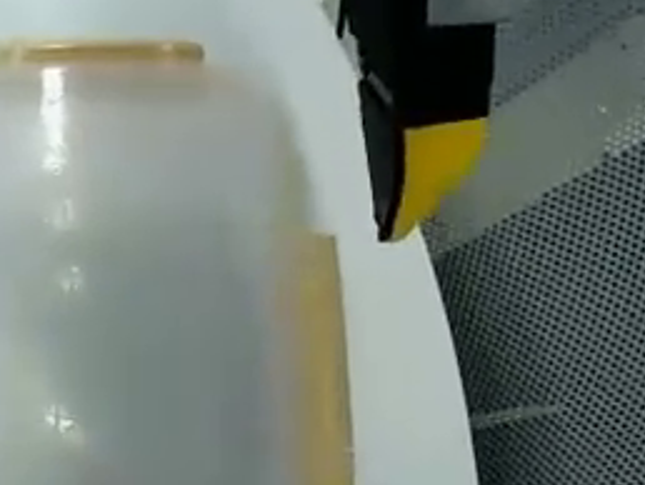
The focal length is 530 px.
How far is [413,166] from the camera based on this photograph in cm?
11.6

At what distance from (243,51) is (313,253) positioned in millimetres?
113

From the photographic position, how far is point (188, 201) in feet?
0.666

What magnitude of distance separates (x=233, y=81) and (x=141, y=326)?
0.128 m

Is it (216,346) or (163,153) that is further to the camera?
(163,153)

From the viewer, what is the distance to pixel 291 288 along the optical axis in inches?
7.98

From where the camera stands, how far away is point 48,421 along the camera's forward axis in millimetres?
148

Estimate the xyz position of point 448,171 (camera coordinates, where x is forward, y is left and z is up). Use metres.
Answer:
(0.118, -0.029, 0.017)

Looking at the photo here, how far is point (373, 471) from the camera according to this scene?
184 millimetres

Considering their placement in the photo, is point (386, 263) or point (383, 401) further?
point (386, 263)

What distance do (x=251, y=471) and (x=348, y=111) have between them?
0.173 metres

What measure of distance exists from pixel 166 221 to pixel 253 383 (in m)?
0.069

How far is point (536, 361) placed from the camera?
0.503 meters

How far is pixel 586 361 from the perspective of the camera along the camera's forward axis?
0.457 metres

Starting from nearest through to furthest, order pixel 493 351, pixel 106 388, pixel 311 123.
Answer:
pixel 106 388, pixel 311 123, pixel 493 351

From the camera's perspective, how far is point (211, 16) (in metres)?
0.260

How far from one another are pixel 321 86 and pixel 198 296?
0.131 meters

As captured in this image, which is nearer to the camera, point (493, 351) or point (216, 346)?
point (216, 346)

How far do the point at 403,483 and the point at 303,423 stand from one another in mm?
48

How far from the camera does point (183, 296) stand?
185 millimetres

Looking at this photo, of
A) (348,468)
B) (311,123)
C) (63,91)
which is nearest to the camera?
(348,468)

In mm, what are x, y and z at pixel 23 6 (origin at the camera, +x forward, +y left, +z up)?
(226, 139, 132)

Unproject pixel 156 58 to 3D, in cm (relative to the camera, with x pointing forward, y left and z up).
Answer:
(23.2, 7.1, 8.9)
